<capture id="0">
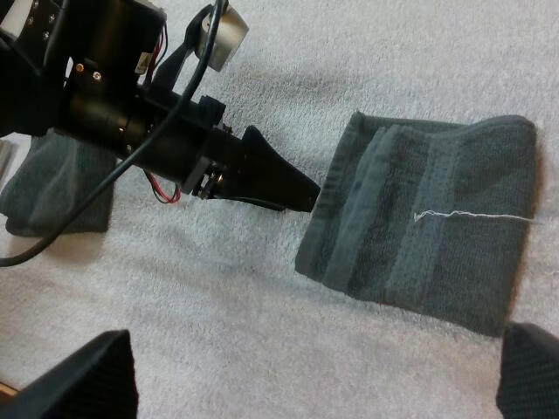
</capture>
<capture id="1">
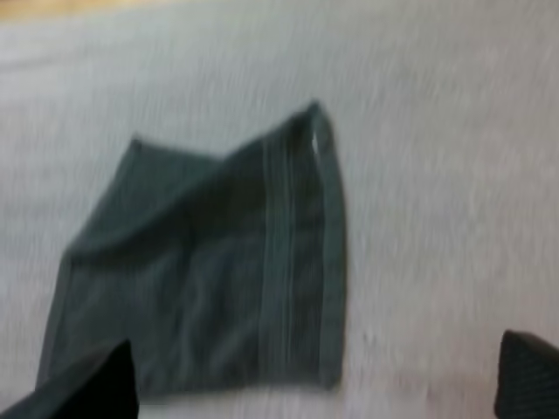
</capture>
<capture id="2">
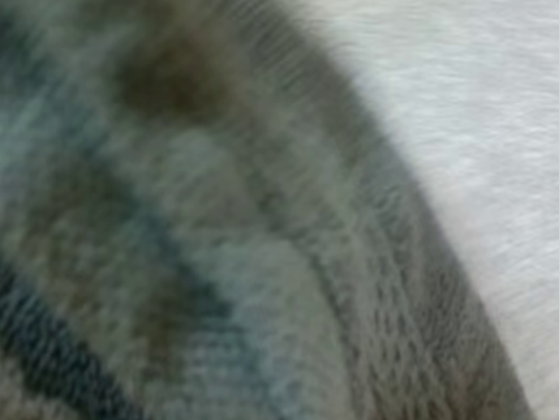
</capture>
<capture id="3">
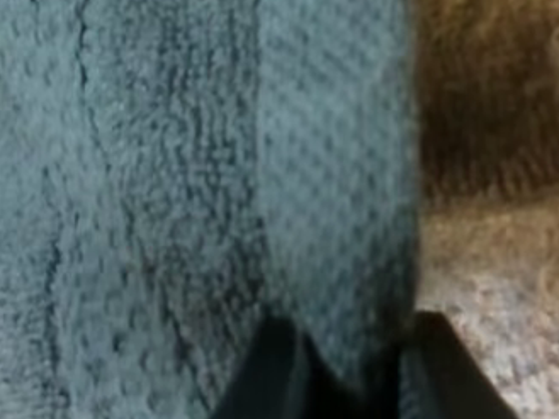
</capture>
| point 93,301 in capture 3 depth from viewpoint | 14.4 centimeters |
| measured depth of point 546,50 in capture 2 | 19.8 centimeters |
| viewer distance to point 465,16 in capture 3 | 13.2 centimeters |
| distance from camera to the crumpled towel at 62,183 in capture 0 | 53.5 centimeters |
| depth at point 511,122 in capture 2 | 20.3 centimeters |
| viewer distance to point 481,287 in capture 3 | 13.5 centimeters |
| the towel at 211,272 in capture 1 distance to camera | 44.0 centimeters |
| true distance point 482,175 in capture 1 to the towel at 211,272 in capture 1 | 22.9 centimeters |
